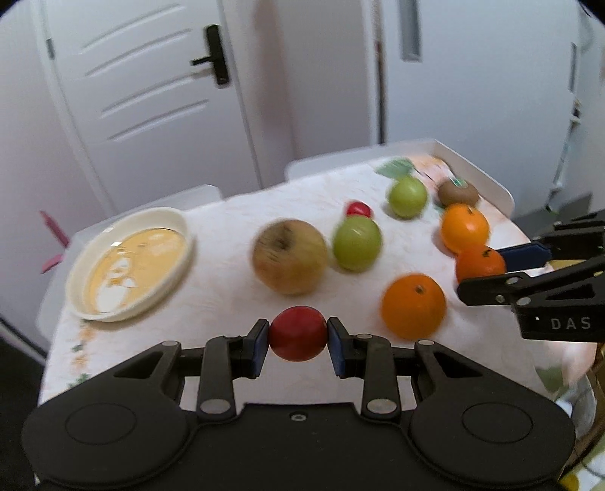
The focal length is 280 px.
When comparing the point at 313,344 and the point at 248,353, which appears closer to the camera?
the point at 248,353

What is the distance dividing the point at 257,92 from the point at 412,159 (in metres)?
0.89

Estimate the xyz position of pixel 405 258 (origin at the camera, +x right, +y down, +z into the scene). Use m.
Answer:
(0.115, -0.003, 0.291)

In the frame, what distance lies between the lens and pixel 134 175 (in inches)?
43.98

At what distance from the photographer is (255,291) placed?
0.28 meters

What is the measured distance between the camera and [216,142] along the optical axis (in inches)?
44.79

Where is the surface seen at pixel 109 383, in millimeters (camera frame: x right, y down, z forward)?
(-53, 34, 60)

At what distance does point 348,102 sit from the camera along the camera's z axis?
0.52 m

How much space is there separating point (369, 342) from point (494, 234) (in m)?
0.30

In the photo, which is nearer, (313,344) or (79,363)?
(313,344)

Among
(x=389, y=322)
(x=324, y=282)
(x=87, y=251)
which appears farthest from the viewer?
(x=87, y=251)

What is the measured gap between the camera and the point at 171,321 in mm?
269

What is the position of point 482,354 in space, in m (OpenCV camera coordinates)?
(0.161, 0.082, 0.199)

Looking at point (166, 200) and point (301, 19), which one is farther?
point (301, 19)

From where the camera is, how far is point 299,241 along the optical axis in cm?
24.5

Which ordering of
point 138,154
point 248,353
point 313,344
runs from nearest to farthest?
point 248,353
point 313,344
point 138,154

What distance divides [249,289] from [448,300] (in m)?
0.20

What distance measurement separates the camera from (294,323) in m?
0.14

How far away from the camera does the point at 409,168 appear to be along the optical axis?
0.41 m

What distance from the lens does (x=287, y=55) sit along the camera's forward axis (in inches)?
32.14

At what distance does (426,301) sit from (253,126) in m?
1.16

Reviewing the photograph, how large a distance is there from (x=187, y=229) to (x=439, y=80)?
525mm

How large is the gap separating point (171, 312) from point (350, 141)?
1.663 ft
